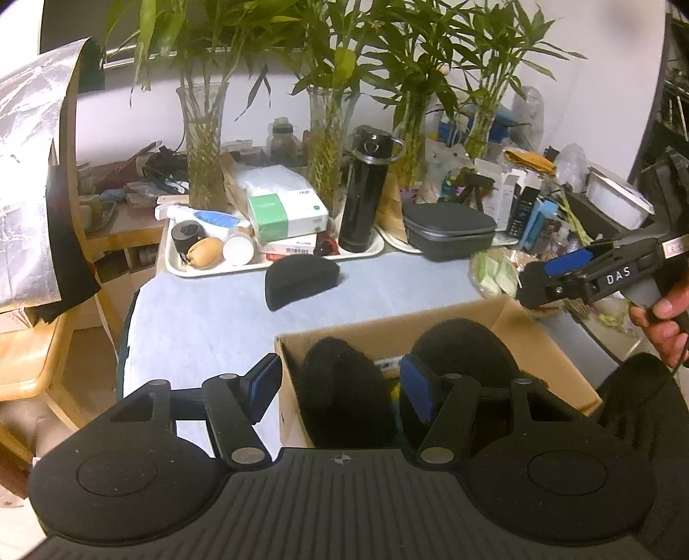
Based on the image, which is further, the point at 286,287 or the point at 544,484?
the point at 286,287

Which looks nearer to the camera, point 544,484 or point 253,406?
point 544,484

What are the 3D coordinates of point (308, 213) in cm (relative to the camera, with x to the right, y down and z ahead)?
(-5.7, -13.0, 55.4)

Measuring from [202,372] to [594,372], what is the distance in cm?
67.7

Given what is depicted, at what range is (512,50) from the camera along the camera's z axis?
566 mm

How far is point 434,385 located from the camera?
0.335 feet

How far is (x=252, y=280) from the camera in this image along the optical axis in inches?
20.55

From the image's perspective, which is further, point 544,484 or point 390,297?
point 390,297

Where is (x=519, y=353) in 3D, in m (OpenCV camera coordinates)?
(0.197, 0.073, 0.310)

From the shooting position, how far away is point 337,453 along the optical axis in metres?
0.062

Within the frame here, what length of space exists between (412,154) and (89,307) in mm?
1061

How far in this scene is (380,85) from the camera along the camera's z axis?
0.519m

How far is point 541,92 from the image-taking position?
109.1 cm

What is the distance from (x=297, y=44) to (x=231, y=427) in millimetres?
655

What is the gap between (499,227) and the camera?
0.771 m

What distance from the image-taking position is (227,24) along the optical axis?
367mm

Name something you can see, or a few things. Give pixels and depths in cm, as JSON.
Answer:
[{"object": "open brown cardboard box", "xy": [548, 344], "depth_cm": 27.8}]

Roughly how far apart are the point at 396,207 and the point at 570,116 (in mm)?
1185
